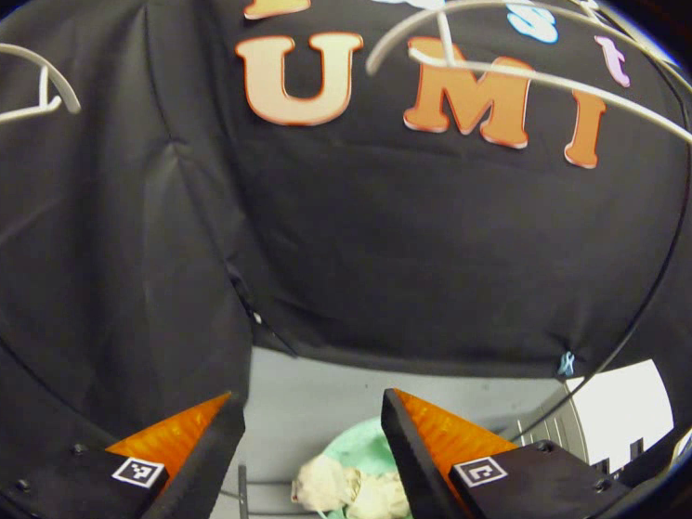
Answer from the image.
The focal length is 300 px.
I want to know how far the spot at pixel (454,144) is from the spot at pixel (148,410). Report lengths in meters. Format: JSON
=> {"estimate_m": 0.978}
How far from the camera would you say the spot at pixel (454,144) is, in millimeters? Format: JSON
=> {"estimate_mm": 561}
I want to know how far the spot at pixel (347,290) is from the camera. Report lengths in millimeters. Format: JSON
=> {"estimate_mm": 857}
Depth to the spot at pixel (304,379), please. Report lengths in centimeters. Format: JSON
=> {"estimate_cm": 102.3}
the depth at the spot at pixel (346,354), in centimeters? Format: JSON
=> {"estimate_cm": 104.4}
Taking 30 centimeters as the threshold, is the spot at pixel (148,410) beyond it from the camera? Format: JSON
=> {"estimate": true}
